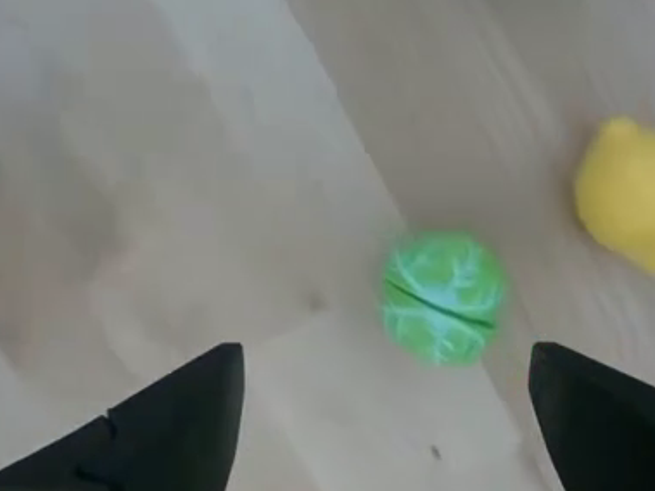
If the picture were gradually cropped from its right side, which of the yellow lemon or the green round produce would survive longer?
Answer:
the green round produce
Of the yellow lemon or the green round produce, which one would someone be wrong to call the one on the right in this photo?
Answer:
the green round produce
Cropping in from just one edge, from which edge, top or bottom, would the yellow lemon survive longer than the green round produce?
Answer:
bottom
